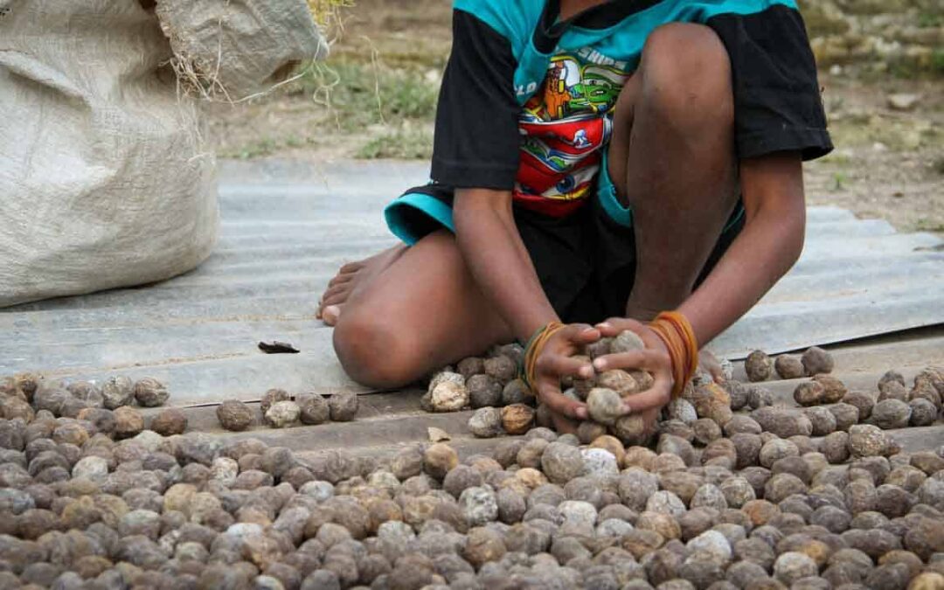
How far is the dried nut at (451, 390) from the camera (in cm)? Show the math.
Opposite edges: (428, 392), (468, 392)
True span ≈ 8.0 cm
Span in the image = 468 − 428 = 40 px
Focal length ≈ 1210 px
Depth = focal length × true span / span in the image = 1210 × 8.0 / 40 = 242.0 cm
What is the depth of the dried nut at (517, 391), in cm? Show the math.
Opposite edges: (502, 394), (533, 395)
True span ≈ 6.2 cm
Span in the image = √((533 − 502)² + (395 − 394)²) = 31 px
Depth = focal length × true span / span in the image = 1210 × 6.2 / 31 = 242.0 cm
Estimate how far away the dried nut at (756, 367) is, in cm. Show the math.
Opposite edges: (758, 349), (758, 381)
True span ≈ 7.0 cm
Span in the image = 381 − 349 = 32 px
Depth = focal length × true span / span in the image = 1210 × 7.0 / 32 = 264.7 cm
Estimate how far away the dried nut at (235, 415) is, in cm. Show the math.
Opposite edges: (216, 415), (254, 415)
True span ≈ 7.2 cm
Span in the image = 254 − 216 = 38 px
Depth = focal length × true span / span in the image = 1210 × 7.2 / 38 = 229.3 cm
